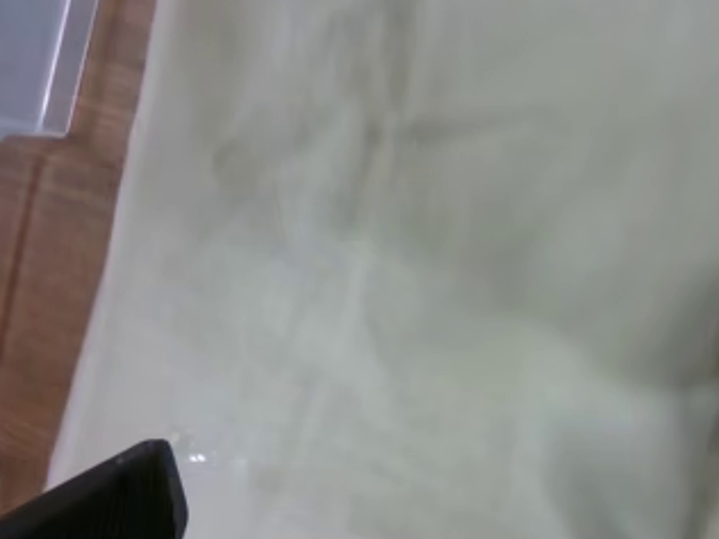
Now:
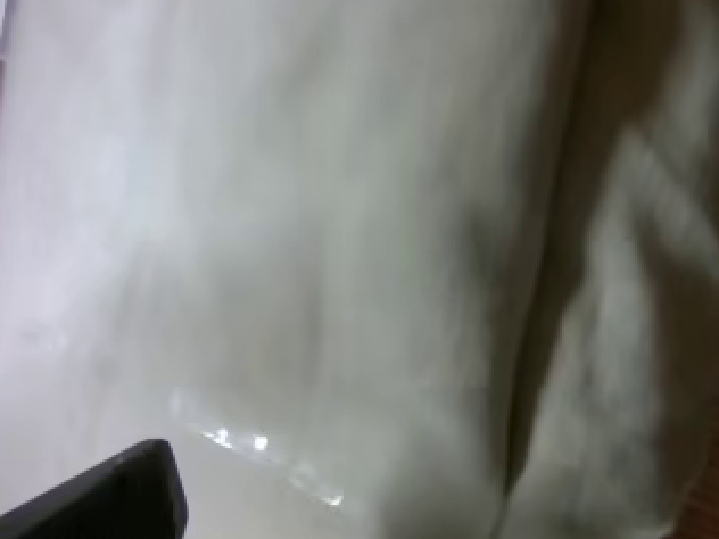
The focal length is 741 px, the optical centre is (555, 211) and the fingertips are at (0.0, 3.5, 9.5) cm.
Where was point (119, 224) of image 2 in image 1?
[286, 349]
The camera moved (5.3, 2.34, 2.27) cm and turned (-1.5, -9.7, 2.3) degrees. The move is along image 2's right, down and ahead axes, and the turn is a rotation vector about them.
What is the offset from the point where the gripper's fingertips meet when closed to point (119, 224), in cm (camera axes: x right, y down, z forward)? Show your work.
In image 1: (286, 349)
Lens distortion: small
Corrected for the turn = (286, 349) rotated by (1.5, 9.7, -2.3) degrees = (427, 331)
Disparity in x = 427 - 119 = 308 px
Pixels from centre = 427 - 555 = -128 px
Depth = (focal length * move right - pixels from centre * move ahead) / disparity = (741 * 5.3 - (-128) * 2.27) / 308 = (3927.3 - (-290.56)) / 308 = 4217.86 / 308 = 13.7 cm
Right of the camera = (x - centre x) * depth / focal length = (119 - 555) * 13.7 / 741 = -8.1 cm
Down from the camera = (y - centre y) * depth / focal length = (224 - 211) * 13.7 / 741 = 0.2 cm
From the fingertips = (right, down, depth) - fingertips = (-8.1, 0.2, 13.7) - (0.0, 3.5, 9.5) = (-8.1, -3.3, 4.2) cm
Would the fingertips close on that exact spot? no
